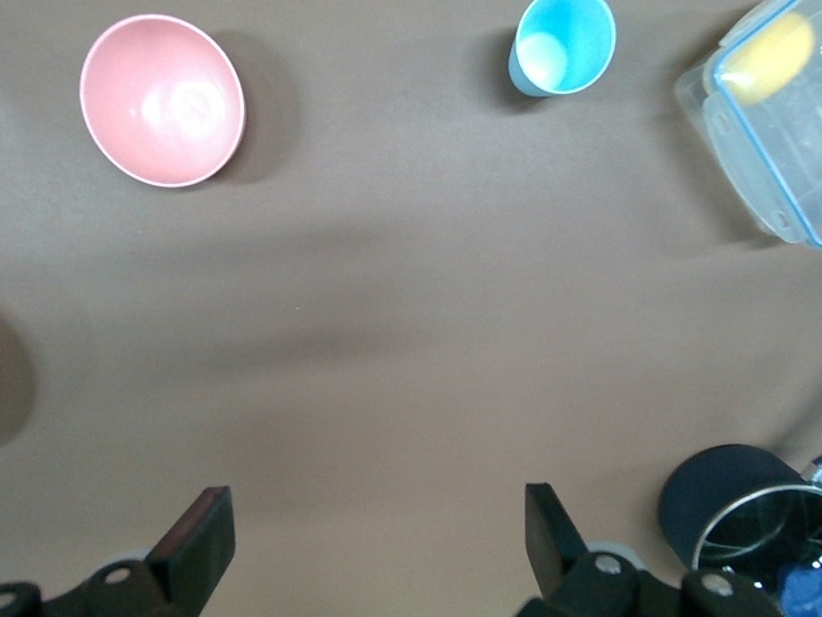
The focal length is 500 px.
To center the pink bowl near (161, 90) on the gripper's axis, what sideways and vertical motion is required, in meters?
In the gripper's own frame, pointing the fingers straight at the pink bowl near (161, 90) calls for a shift of 0.218 meters left and 0.226 meters up.
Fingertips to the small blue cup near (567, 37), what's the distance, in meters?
Approximately 0.438 meters.
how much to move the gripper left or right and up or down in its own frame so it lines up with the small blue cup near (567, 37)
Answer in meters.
It's 0.151 meters right and 0.270 meters up in the gripper's frame.
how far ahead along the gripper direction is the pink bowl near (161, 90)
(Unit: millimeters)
About 317 millimeters.
